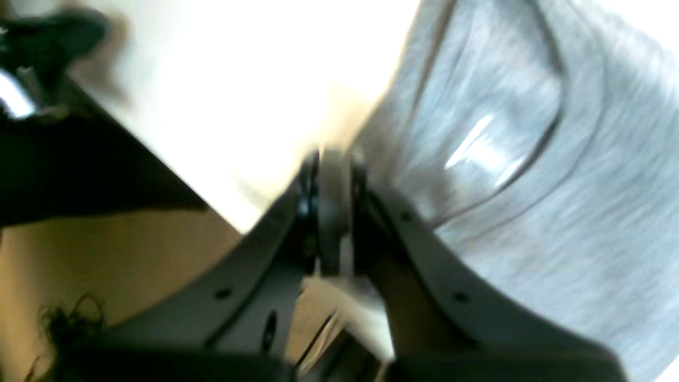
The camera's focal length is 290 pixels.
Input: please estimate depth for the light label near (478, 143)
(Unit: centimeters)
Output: 17.6 cm
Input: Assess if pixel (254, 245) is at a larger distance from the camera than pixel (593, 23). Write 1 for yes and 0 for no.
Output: 0
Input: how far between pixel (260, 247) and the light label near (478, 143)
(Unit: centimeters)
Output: 15.3 cm
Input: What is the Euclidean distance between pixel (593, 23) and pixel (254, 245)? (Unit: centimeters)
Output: 20.1 cm
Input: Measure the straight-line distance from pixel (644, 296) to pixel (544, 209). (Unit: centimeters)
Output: 6.5 cm
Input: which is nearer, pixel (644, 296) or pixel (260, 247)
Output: pixel (260, 247)
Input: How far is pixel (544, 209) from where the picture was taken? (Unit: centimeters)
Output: 16.6 cm
